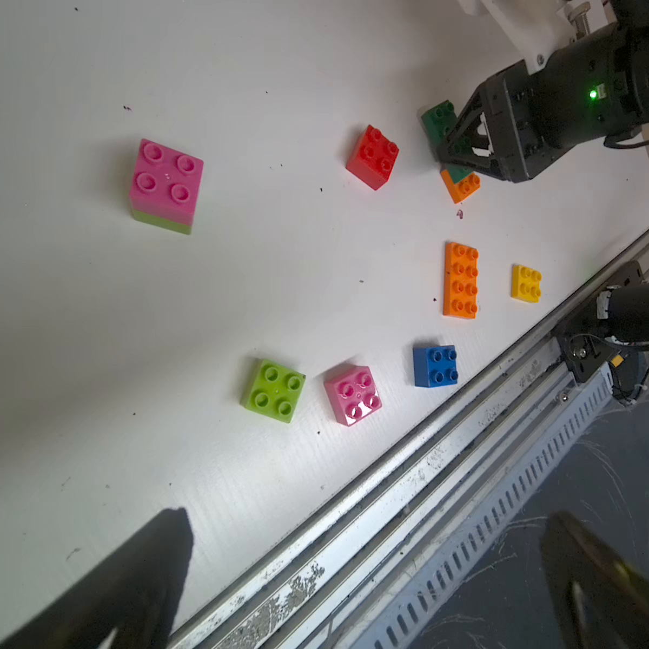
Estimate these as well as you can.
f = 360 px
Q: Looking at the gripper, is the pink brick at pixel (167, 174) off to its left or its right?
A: left
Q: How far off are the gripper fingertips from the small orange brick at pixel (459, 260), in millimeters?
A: 273 millimeters
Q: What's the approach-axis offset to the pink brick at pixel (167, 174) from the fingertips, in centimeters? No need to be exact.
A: 15 centimeters
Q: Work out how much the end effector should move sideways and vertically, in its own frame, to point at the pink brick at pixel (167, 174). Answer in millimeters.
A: 107 millimeters left and 67 millimeters up
